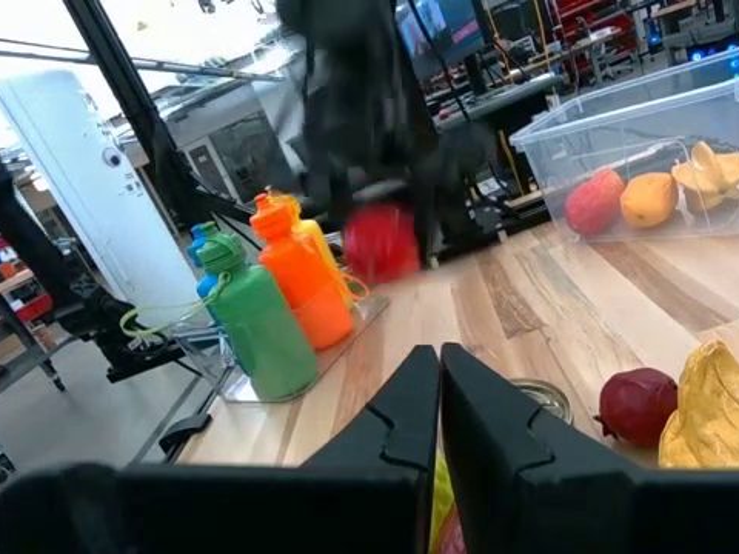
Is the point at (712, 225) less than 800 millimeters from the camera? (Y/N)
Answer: Y.
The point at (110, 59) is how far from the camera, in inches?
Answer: 26.9 inches.
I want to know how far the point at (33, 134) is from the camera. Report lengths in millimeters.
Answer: 3615 millimeters.
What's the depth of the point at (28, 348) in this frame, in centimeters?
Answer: 366.4 centimeters.
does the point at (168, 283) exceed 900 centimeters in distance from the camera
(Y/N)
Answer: N.
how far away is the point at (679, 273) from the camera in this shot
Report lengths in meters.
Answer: 0.458 meters.
